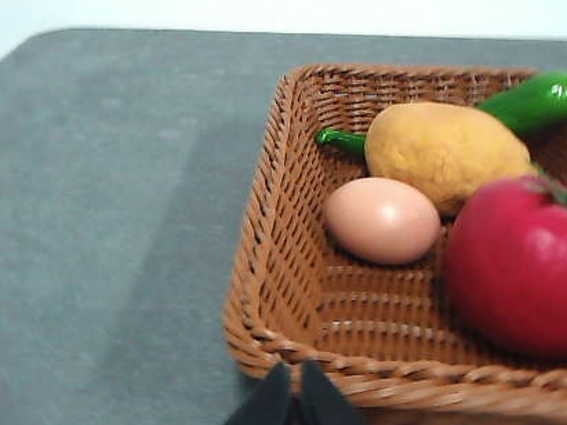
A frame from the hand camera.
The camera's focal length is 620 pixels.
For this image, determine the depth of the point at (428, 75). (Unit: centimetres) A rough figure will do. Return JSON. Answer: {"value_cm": 43}
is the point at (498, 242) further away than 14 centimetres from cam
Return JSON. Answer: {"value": true}
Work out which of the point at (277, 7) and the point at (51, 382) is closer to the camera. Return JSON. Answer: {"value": "point at (51, 382)"}
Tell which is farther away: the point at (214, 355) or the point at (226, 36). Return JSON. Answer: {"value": "point at (226, 36)"}
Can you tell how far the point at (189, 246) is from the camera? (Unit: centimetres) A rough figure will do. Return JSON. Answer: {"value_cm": 36}
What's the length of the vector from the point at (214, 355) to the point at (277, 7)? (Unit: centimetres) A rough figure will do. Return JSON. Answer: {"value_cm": 51}
